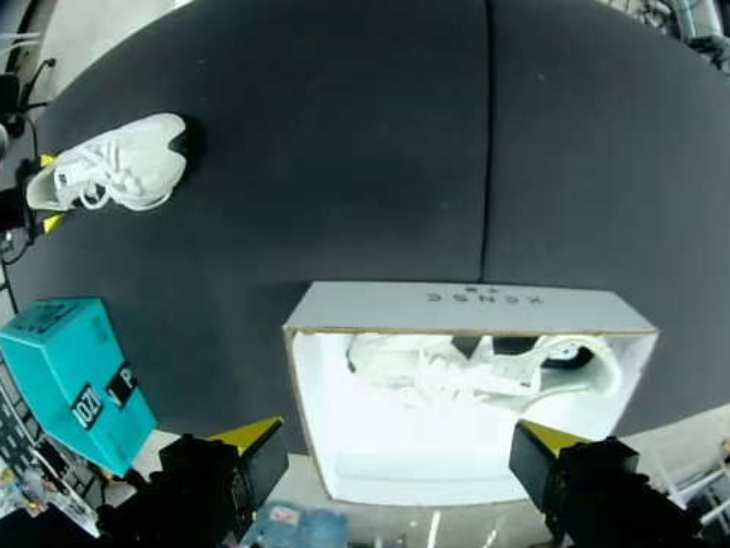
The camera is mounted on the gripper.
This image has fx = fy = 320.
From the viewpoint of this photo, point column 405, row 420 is 0.406 m away.
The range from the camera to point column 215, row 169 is 0.324 m.
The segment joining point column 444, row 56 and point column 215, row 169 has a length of 0.271 m.
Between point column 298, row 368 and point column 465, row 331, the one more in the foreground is point column 465, row 331.
